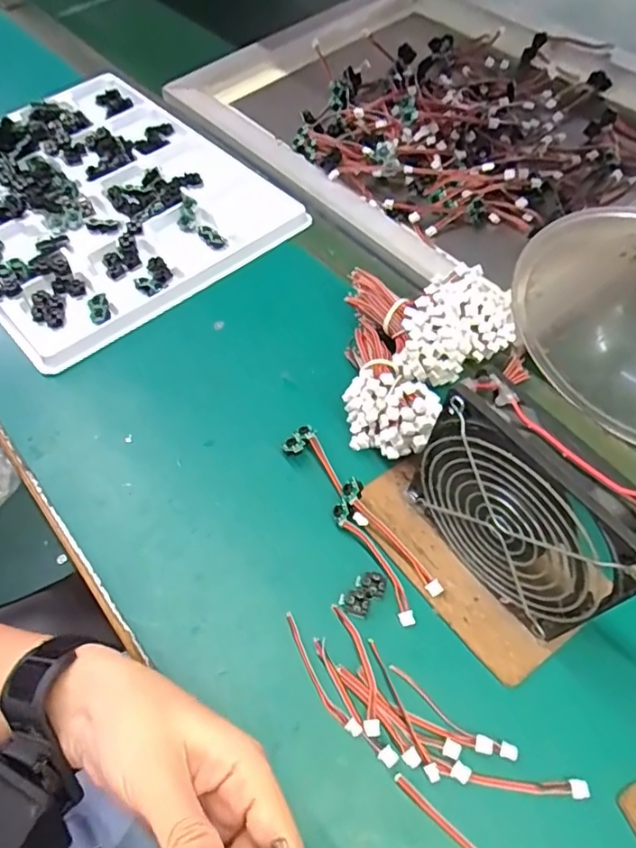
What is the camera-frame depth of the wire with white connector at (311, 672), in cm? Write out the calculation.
Opposite edges: (287, 613), (355, 736)
Physical size across the line of sight ≈ 8.1 cm
Size in the image = √((355 − 287)² + (736 − 613)²) = 141 px
Focal length ≈ 550 px
Distance = focal length × physical size ÷ size in the image = 550 × 8.1 ÷ 141 = 31.6 cm
